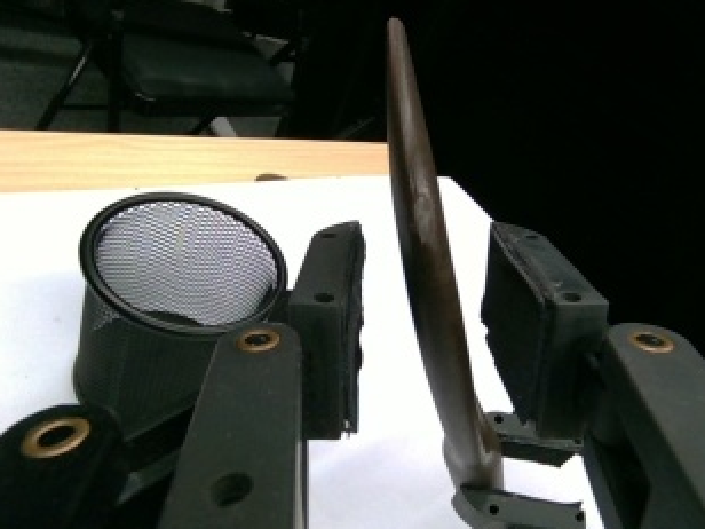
1. Estimate the true distance between the point at x=83, y=271 and the point at x=404, y=310. Answer in mm. Answer in JSON.
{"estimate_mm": 266}
2. How far is it from the point at x=179, y=422 over to the point at x=67, y=156, in mm? Answer in JSON.
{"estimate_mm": 420}
3. Which of the point at x=67, y=156 and the point at x=449, y=14 is at the greater distance from the camera? Answer in JSON.
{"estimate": "point at x=449, y=14"}
4. What's the extra depth of the point at x=374, y=152 beyond the point at x=404, y=310, in mm? Answer in JSON.
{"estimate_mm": 230}
